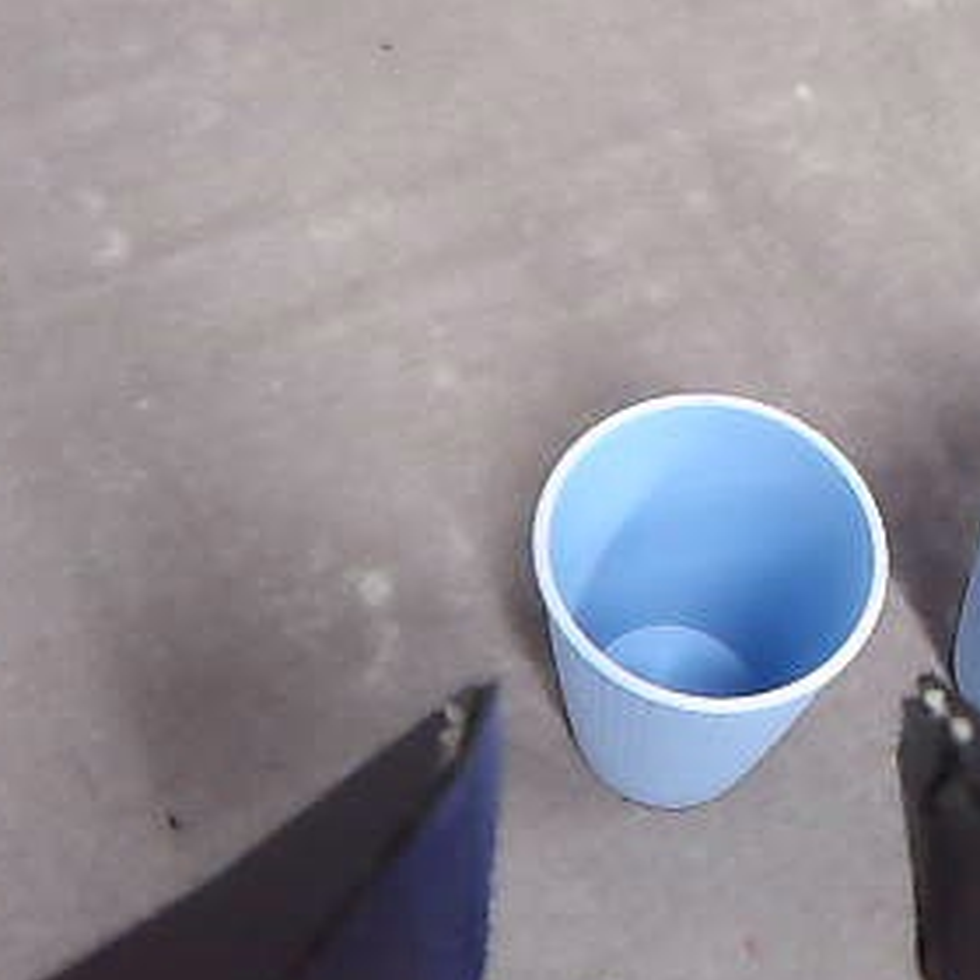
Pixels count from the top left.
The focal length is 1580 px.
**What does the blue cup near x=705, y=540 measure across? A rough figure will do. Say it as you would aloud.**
eight centimetres

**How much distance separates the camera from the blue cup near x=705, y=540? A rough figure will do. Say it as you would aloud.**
forty-four centimetres

